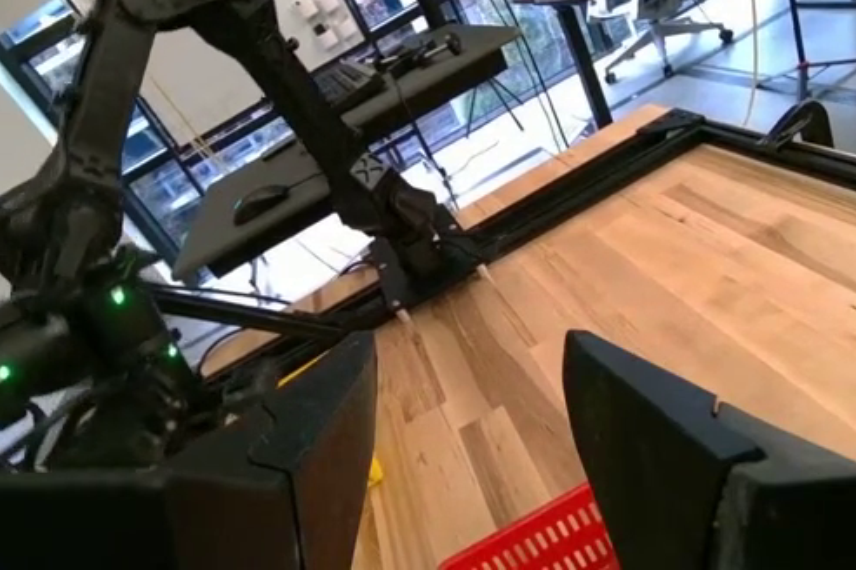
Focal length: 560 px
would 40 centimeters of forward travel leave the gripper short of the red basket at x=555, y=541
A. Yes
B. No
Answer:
B
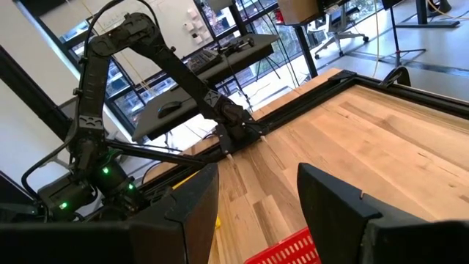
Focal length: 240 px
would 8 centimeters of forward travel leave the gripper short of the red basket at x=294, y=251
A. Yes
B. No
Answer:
A
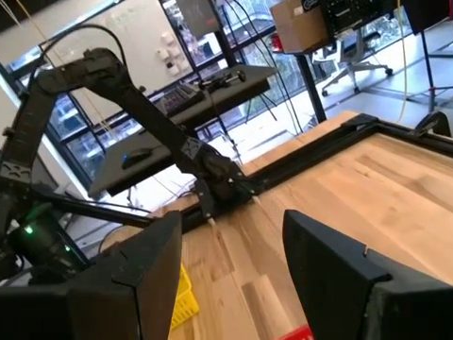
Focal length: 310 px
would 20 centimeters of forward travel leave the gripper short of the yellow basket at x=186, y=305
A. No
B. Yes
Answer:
B
